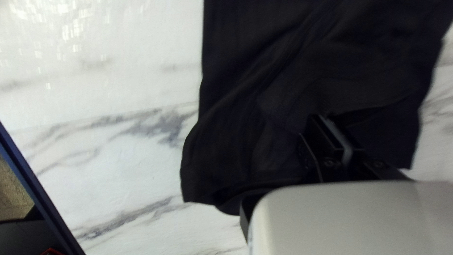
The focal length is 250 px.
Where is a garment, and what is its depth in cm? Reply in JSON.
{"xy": [332, 58], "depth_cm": 22.4}
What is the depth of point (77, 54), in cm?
22.2
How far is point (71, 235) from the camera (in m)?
0.332
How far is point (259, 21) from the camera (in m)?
0.216
